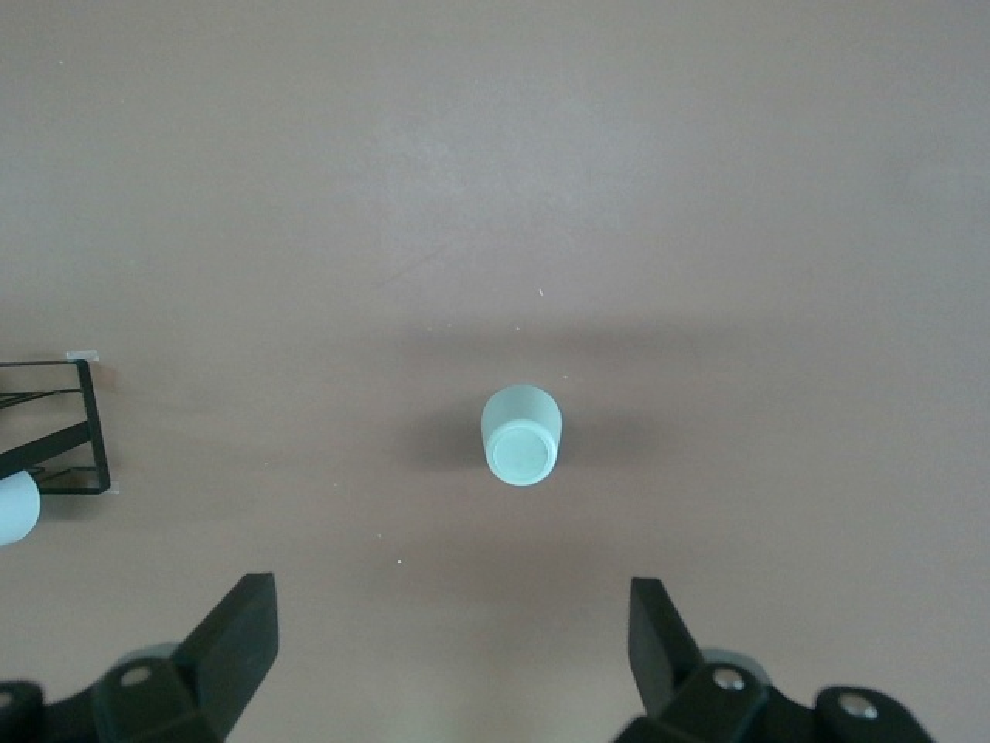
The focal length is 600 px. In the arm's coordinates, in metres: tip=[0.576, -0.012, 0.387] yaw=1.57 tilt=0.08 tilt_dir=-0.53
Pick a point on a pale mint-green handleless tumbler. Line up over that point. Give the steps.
Pale mint-green handleless tumbler: pixel (520, 417)
Where the gripper would land: (499, 360)
Offset right in the image ≈ 0.018 m
Offset up in the image ≈ -0.034 m
Image right, in the arm's axes = (cos(yaw), sin(yaw)) = (cos(1.57), sin(1.57)) = (0.001, 1.000)
Image up, in the arm's axes = (-sin(yaw), cos(yaw)) = (-1.000, 0.001)
Move = offset right × image right + offset up × image up = 0.018 × (0.001, 1.000) + (-0.034) × (-1.000, 0.001) = (0.034, 0.018) m
Target = tip + move = (0.576, -0.012) + (0.034, 0.018) = (0.610, 0.006) m
Length of the move = √(0.034² + 0.018²) = 0.038 m
Already lined up (within 0.02 m)? 0.038 ≥ 0.02, so no
